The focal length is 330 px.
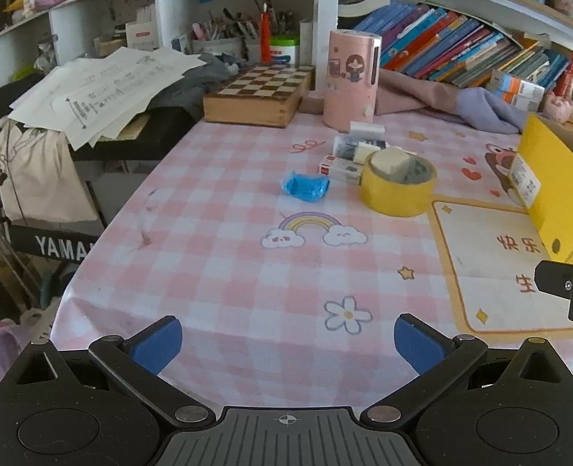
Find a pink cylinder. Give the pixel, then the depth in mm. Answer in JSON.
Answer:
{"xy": [352, 81], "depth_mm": 460}

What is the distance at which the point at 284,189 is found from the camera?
0.370 meters

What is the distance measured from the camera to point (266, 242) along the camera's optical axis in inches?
12.74

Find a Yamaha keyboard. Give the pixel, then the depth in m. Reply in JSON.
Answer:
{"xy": [55, 243], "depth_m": 0.887}

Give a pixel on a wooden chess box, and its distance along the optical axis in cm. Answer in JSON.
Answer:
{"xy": [259, 96], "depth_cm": 50.5}

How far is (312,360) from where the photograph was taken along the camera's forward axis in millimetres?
245

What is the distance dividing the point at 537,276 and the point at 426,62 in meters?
0.693

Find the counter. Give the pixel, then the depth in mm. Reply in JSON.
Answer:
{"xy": [244, 270], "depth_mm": 298}

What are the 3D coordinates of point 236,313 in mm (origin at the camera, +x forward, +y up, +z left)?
(263, -66, 41)

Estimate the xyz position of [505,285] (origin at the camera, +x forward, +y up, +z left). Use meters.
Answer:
(0.281, -0.053, -0.226)

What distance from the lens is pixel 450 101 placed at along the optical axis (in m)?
0.568

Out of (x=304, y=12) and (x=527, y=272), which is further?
(x=304, y=12)

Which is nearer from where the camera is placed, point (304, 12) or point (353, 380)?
point (353, 380)

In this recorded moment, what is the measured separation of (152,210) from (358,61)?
14.18 inches

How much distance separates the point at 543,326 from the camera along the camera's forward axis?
24.1 centimetres

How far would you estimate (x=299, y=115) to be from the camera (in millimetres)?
566

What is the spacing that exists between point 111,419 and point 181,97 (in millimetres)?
583

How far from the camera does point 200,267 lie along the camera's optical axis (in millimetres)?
298

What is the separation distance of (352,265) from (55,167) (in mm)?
574

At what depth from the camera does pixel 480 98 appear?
1.864 feet

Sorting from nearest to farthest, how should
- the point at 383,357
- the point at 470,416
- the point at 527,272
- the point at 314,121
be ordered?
1. the point at 470,416
2. the point at 383,357
3. the point at 527,272
4. the point at 314,121
